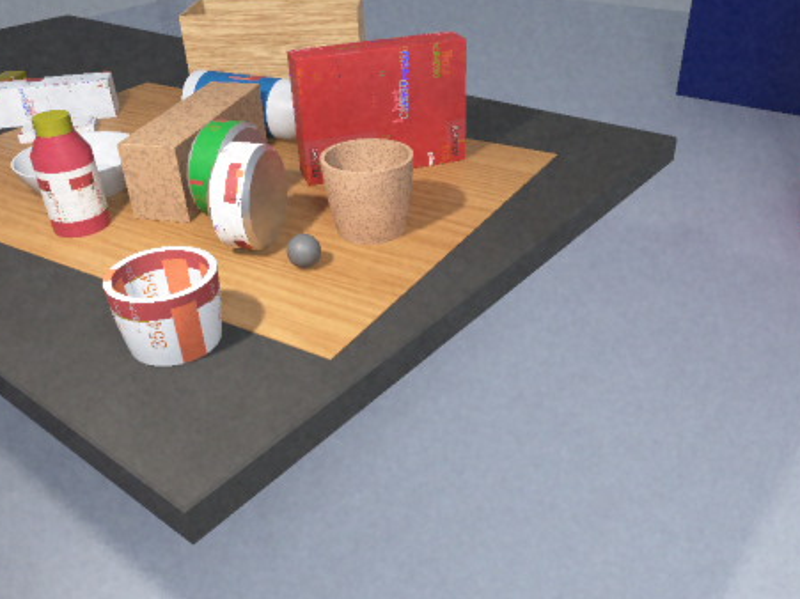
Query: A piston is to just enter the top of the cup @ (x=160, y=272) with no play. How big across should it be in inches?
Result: 2.5 inches.
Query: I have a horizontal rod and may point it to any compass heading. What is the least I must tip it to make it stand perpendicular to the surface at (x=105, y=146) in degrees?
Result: 26°.
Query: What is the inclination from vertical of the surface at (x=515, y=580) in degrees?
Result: 90°.
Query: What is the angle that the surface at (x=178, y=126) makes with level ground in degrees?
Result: 0°.
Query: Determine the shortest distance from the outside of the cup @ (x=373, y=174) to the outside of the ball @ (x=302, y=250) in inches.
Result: 1.3 inches.
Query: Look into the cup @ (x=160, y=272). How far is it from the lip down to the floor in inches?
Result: 1.8 inches.
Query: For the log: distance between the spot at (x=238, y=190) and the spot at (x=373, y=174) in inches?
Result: 4.1 inches.
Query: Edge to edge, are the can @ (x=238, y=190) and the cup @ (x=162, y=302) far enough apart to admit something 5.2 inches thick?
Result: Nope.
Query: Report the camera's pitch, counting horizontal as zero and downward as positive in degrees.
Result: 32°.
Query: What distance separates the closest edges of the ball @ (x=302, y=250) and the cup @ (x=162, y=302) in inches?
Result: 3.0 inches.
